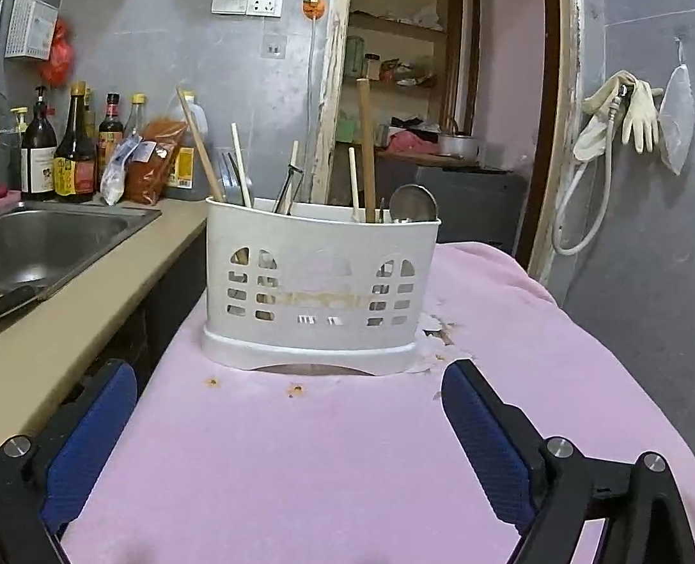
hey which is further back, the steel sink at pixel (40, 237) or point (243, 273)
The steel sink at pixel (40, 237)
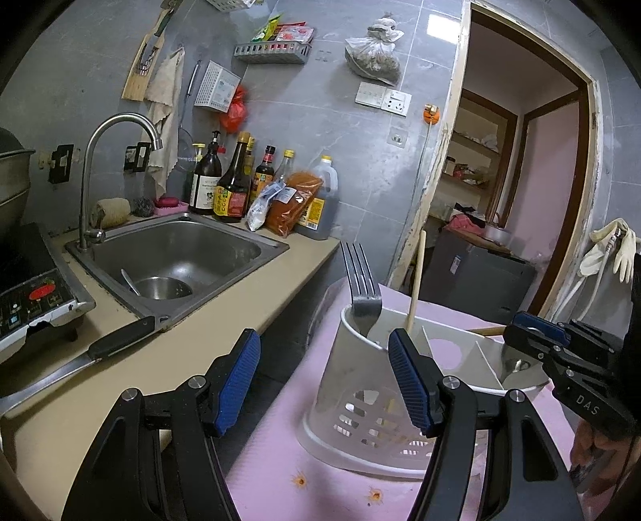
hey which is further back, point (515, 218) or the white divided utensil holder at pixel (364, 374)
Point (515, 218)
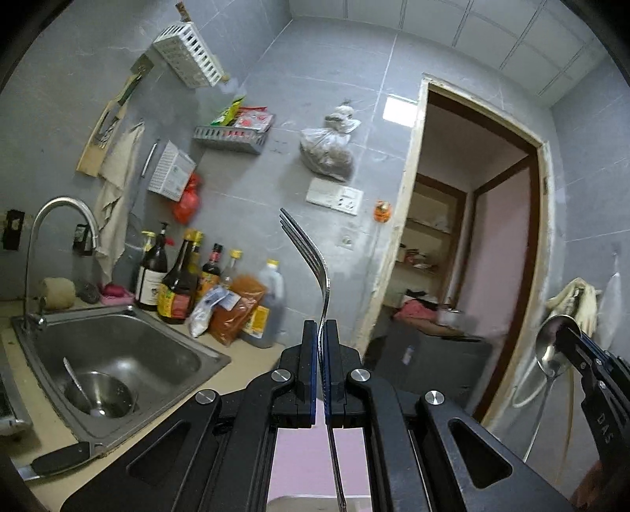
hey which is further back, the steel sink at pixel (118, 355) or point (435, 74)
Point (435, 74)
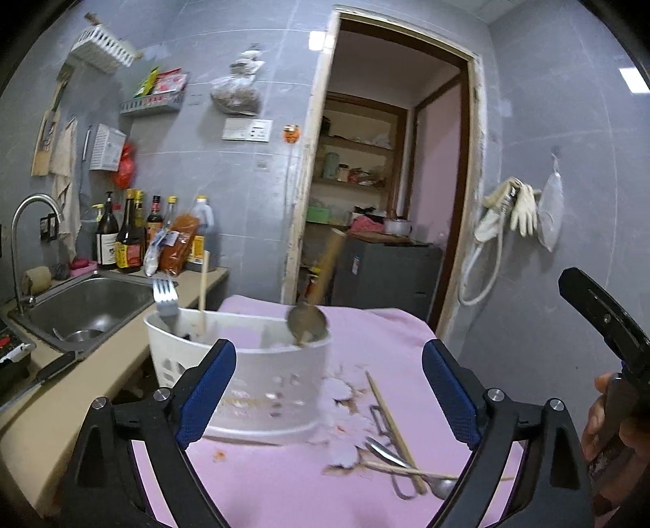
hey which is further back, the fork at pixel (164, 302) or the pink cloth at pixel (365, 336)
The pink cloth
